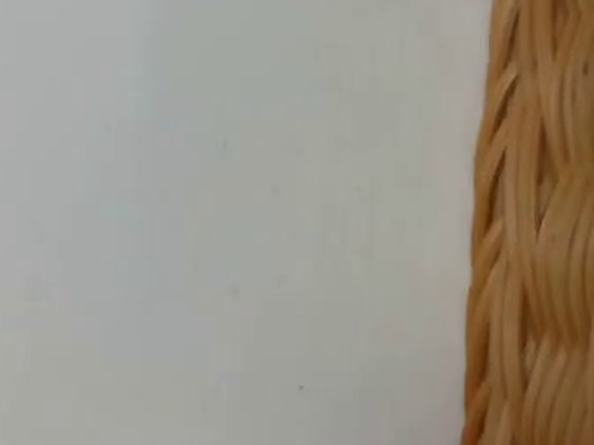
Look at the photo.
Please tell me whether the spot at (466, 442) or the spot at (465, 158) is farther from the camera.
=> The spot at (465, 158).
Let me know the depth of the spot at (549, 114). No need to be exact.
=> About 6 inches.
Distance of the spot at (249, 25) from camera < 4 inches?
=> Nope.
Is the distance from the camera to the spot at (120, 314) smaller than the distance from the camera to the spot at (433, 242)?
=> Yep.
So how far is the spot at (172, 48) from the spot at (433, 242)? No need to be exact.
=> About 2 inches.
